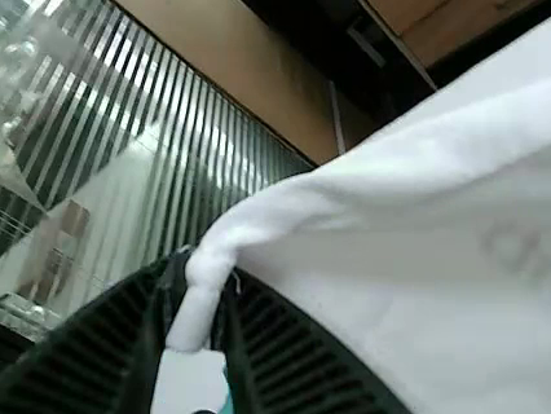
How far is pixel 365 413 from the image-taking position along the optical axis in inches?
3.41

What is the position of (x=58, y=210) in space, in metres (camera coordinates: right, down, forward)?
(-0.352, 0.006, 0.928)

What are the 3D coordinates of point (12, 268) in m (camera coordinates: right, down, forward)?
(-0.367, 0.086, 0.797)

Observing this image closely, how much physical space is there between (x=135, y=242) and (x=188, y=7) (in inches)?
32.42

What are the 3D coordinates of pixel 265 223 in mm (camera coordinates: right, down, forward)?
(-2, 4, 135)

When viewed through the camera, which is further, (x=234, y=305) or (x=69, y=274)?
(x=69, y=274)

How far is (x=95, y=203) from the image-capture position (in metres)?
1.000

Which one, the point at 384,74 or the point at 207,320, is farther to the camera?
the point at 384,74

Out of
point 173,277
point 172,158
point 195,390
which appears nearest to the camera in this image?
point 173,277

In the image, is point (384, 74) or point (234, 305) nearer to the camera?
point (234, 305)

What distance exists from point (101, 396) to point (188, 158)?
1230mm

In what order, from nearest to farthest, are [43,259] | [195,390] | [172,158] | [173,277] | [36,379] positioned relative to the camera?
1. [36,379]
2. [173,277]
3. [195,390]
4. [43,259]
5. [172,158]

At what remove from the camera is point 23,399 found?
8.3 centimetres

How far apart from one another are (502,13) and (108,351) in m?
1.523

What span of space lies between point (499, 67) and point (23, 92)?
2.636 ft

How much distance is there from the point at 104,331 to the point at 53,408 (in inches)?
0.72

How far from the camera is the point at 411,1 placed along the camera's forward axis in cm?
143.2

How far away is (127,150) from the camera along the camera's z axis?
1.149 meters

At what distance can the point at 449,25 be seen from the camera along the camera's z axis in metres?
1.464

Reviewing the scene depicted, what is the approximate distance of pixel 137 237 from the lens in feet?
3.395

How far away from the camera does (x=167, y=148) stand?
4.129 feet

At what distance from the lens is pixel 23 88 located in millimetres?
1024

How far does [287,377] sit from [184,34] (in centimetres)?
151.7
